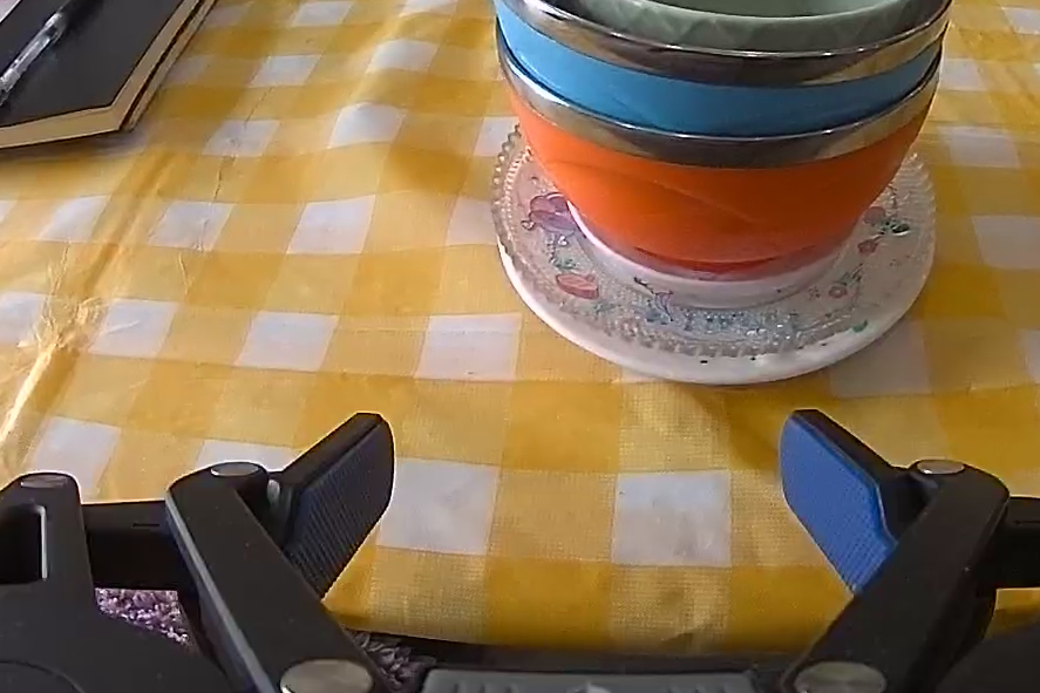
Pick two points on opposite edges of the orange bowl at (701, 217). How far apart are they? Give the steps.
Actual span ~ 8.9 cm
Edges: (550, 178), (893, 175)
Span in the image = sqrt((893 - 550)**2 + (178 - 175)**2) = 343 px
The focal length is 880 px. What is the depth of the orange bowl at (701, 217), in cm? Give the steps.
Depth = focal length * actual span / span in the image = 880 * 8.9 / 343 = 22.8 cm
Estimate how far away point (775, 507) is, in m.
0.213
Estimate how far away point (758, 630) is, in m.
0.189
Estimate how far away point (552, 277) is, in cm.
25.7
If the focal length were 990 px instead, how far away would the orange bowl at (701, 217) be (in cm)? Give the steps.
Depth = focal length * actual span / span in the image = 990 * 8.9 / 343 = 25.7 cm
